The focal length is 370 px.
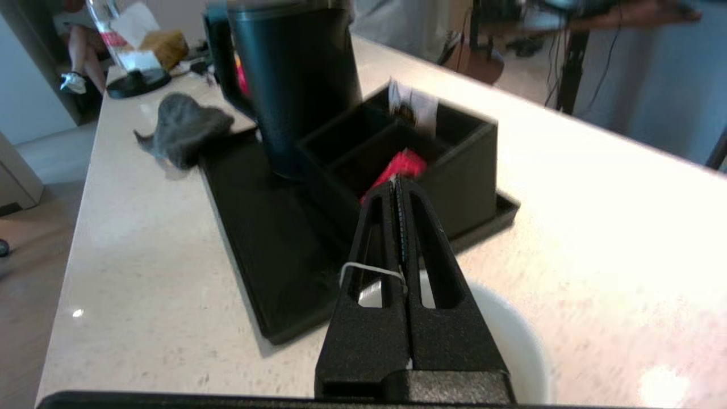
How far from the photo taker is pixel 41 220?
2.135 meters

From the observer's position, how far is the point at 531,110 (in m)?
0.488

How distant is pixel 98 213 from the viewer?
0.450 m

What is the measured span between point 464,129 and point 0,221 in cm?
299.9

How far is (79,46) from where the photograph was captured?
2.989m

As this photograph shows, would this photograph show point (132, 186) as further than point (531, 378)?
Yes

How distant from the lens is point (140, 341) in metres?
0.287

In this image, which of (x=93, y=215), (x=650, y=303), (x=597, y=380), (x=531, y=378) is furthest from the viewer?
(x=93, y=215)

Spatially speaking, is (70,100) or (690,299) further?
(70,100)

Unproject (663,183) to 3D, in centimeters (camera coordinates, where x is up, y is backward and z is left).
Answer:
(2.2, -34.1, -27.9)

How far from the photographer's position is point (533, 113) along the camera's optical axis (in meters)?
0.482

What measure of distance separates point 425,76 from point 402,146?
0.368m

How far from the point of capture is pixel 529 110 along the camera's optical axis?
48.9 centimetres

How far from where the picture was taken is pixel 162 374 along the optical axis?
10.29 inches

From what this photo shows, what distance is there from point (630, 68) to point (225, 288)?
1632mm

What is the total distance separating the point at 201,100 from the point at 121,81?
0.283 metres

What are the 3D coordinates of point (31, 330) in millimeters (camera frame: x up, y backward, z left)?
(-501, -1468, 1354)

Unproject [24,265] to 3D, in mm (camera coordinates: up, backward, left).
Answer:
(-293, -1818, 1713)

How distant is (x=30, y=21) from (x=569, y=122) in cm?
418.8

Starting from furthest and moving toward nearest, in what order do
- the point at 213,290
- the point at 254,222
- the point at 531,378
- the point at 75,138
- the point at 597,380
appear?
1. the point at 75,138
2. the point at 254,222
3. the point at 213,290
4. the point at 597,380
5. the point at 531,378

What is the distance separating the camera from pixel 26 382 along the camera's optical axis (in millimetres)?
1284

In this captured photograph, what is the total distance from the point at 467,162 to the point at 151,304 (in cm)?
29.0
